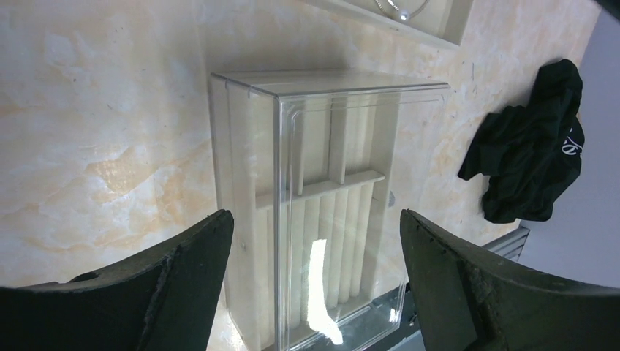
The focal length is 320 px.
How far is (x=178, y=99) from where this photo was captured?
218 millimetres

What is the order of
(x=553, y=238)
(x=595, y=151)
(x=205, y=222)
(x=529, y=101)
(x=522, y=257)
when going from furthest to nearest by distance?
(x=522, y=257)
(x=553, y=238)
(x=595, y=151)
(x=529, y=101)
(x=205, y=222)

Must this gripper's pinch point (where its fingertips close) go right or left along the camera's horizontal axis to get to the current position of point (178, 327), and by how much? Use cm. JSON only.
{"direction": "left", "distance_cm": 4.0}

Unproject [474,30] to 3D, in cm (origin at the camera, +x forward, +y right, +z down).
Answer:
(38.0, 19.4, -17.7)

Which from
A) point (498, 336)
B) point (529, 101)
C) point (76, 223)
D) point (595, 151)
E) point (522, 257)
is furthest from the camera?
point (522, 257)

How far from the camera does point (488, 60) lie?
420 mm

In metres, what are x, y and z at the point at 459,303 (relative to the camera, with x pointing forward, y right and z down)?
(0.086, 0.040, 0.035)

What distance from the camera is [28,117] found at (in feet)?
0.579

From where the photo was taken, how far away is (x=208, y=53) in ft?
0.719

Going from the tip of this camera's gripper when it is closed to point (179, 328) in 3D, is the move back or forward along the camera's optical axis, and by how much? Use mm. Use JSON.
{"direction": "back", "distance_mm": 58}

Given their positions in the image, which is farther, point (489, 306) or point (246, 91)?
point (246, 91)

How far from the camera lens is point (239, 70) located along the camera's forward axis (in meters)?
0.236

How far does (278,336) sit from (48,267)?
0.160 meters

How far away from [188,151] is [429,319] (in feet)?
0.644

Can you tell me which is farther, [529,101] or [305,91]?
[529,101]

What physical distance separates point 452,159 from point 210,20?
1.227 feet

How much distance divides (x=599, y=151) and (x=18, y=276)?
91.3 cm

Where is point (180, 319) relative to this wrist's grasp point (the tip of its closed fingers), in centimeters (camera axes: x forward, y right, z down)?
(-5.7, -3.9, 2.3)

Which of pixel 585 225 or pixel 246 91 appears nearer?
pixel 246 91

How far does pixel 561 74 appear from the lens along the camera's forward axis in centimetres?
51.5

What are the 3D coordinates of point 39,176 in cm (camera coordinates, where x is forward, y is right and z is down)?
(18.9, -16.7, 0.1)

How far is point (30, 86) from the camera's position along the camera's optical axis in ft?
0.566

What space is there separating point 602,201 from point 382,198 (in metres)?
0.662

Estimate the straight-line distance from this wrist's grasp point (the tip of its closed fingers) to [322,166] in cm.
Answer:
11.7

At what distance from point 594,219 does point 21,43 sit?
0.933 metres

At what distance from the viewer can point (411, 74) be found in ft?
1.128

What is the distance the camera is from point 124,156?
0.695 ft
